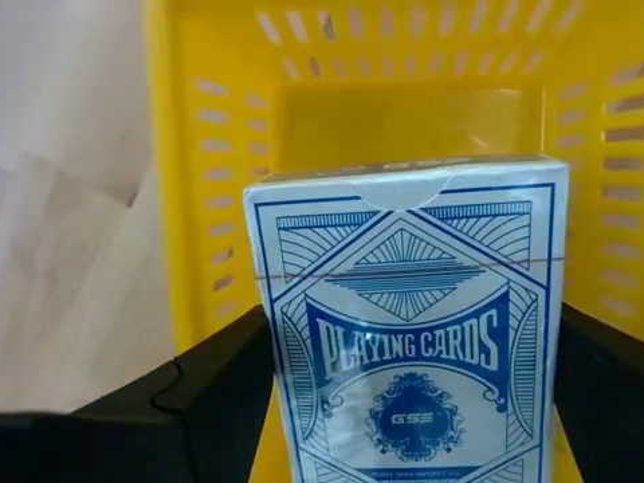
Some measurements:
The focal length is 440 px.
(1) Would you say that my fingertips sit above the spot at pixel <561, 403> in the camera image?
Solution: yes
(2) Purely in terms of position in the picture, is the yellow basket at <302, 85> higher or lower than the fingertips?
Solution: higher
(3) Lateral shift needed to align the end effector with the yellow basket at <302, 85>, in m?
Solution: left 0.030 m
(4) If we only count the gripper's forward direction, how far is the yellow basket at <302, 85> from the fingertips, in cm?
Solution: about 4.9 cm
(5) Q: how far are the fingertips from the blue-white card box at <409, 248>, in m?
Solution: about 0.031 m
